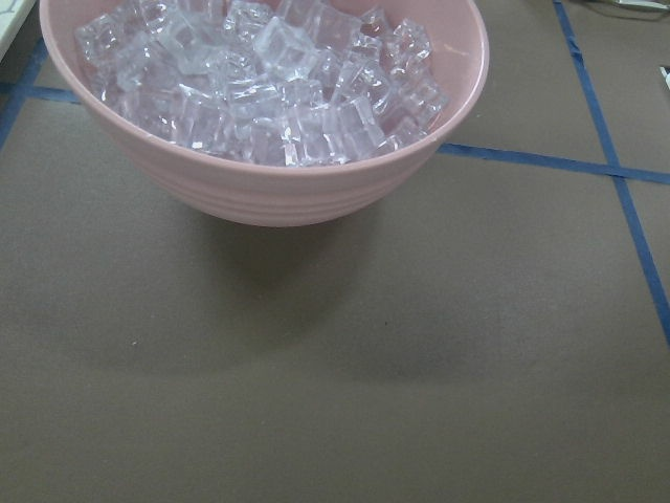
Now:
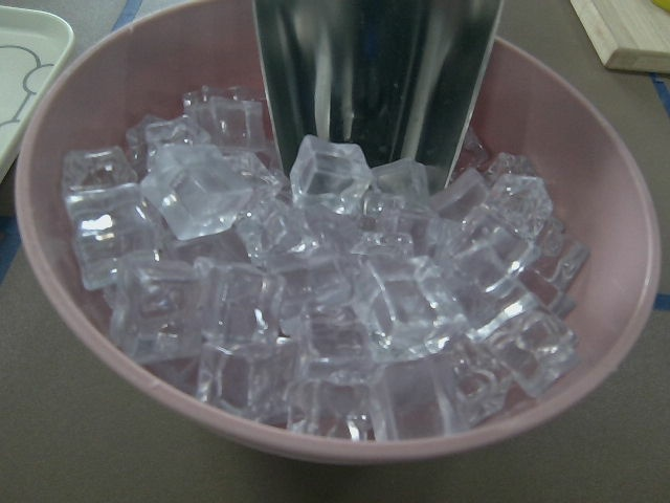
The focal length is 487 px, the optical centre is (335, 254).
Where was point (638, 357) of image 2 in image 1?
[508, 194]
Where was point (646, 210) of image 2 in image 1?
[482, 44]
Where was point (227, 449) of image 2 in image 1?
[193, 239]
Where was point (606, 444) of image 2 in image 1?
[477, 246]
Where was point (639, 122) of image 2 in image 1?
[534, 32]
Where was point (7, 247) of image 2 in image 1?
[12, 103]
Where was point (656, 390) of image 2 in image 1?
[520, 215]
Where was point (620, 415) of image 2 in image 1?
[489, 229]
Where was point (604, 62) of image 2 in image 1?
out of view
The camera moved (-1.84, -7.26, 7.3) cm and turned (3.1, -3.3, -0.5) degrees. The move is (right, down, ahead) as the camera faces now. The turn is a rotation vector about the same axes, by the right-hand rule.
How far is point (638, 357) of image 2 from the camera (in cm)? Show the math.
In image 1: (508, 194)
Lens distortion: small
With the camera's turn undone = (508, 194) rotated by (-3.1, 3.3, 0.5) degrees = (540, 221)
Disparity in y = 221 − 357 = -136 px
Pixels from centre = 221 − 254 = -33 px
Depth = (focal length × move down − pixels from centre × move ahead) / disparity = (487 × (-7.26) − (-33) × 7.3) / (-136) = (-3535.62 − (-240.9)) / (-136) = -3294.72 / (-136) = 24.2 cm
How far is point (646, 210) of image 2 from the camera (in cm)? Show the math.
In image 1: (482, 44)
Lens distortion: small
With the camera's turn undone = (482, 44) rotated by (-3.1, 3.3, 0.5) degrees = (511, 72)
Disparity in y = 72 − 210 = -138 px
Pixels from centre = 72 − 254 = -182 px
Depth = (focal length × move down − pixels from centre × move ahead) / disparity = (487 × (-7.26) − (-182) × 7.3) / (-138) = (-3535.62 − (-1328.6)) / (-138) = -2207.02 / (-138) = 16.0 cm
